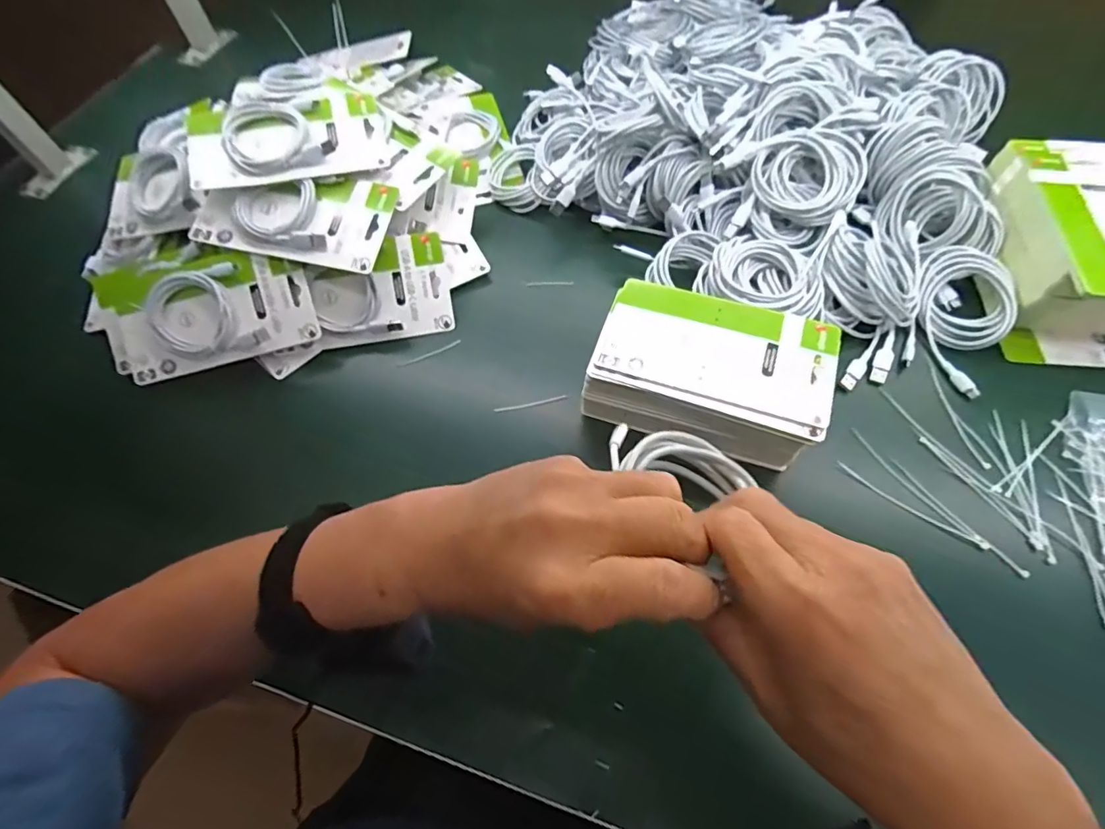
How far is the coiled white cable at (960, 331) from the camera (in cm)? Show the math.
Opposite edges: (968, 245), (968, 397)
Physical span ≈ 14.2 cm
Apparent span = 397 - 245 = 152 px
Focal length ≈ 520 px
Depth = focal length · physical span / apparent span = 520 · 14.2 / 152 = 48.6 cm
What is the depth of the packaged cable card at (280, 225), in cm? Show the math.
Opposite edges: (205, 196), (387, 232)
Physical span ≈ 17.9 cm
Apparent span = √((387 - 205)² + (232 - 196)²) = 186 px
Depth = focal length · physical span / apparent span = 520 · 17.9 / 186 = 50.0 cm
